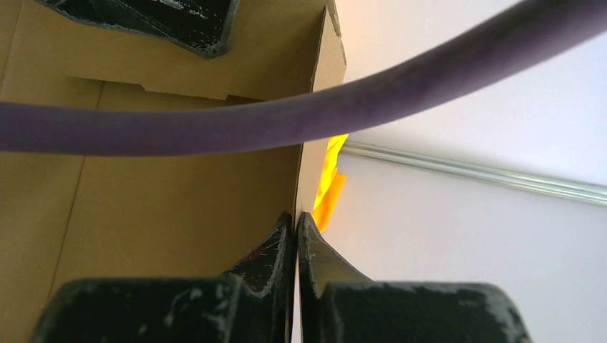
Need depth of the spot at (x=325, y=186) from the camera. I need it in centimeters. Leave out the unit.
61.3
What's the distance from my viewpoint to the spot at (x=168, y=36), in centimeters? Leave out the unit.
13.6
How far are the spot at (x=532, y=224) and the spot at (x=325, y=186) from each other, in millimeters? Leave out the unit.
471
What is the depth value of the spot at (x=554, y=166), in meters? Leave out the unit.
0.662
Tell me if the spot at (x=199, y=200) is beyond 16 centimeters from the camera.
Yes.
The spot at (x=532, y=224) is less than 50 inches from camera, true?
Yes.
